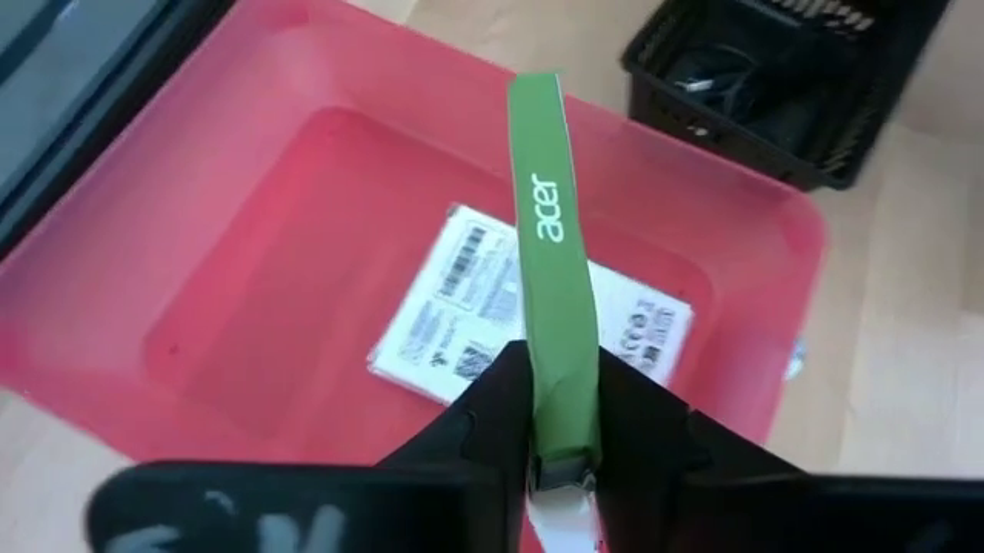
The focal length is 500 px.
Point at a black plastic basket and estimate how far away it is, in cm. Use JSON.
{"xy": [866, 33], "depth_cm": 27.4}
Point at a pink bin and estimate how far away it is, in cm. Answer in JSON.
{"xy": [206, 278], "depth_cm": 23.4}
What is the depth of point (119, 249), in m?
0.200
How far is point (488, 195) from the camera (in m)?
0.253
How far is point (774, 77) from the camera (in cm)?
28.4
